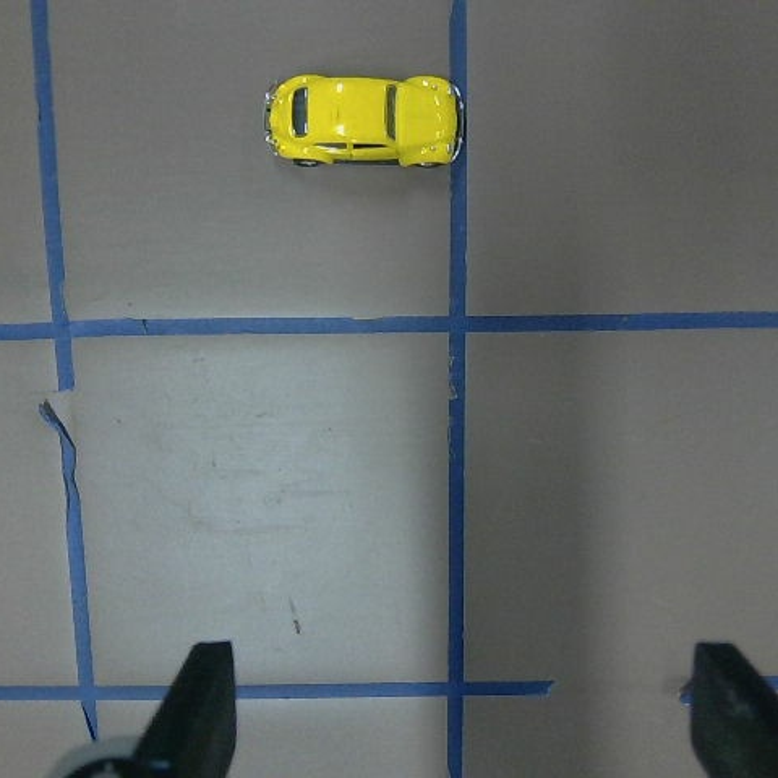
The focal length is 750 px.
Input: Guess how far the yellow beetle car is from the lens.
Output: 41.1 centimeters
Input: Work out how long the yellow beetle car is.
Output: 11.2 centimeters
